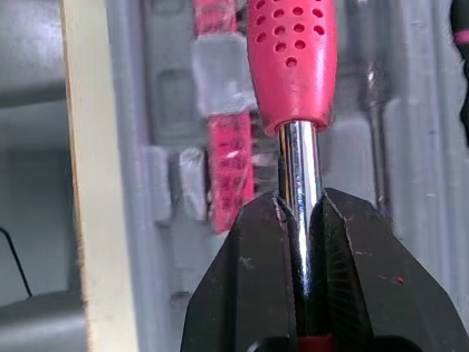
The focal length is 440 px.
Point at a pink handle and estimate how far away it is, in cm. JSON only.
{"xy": [290, 28], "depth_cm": 10.1}
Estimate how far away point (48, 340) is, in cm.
32.9
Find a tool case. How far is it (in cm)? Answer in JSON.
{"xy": [440, 177], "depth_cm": 17.0}
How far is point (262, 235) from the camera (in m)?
0.074
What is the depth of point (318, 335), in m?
0.080
